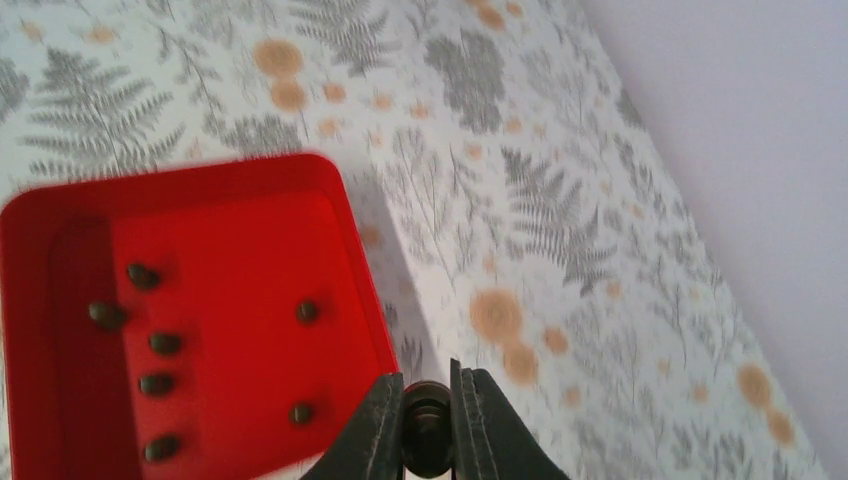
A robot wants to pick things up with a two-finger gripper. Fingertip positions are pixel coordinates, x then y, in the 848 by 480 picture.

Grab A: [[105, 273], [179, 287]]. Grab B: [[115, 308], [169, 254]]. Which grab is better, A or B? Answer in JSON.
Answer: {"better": "A", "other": "blocked"}

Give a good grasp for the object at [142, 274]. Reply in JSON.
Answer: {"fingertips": [[113, 274], [172, 282]]}

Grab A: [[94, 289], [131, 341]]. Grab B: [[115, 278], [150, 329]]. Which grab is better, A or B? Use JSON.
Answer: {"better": "A", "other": "slips"}

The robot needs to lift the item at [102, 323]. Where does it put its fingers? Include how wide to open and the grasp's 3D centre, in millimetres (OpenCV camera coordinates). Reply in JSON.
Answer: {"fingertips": [[102, 341], [116, 292]], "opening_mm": 30, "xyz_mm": [-196, 45, 263]}

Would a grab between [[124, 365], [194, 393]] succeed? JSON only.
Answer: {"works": true}

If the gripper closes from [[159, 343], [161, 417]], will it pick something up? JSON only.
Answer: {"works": false, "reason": "blocked"}

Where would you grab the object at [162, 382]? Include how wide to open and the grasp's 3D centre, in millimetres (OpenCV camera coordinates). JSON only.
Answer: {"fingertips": [[129, 381], [184, 385]], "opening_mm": 31, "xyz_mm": [-164, 85, 260]}

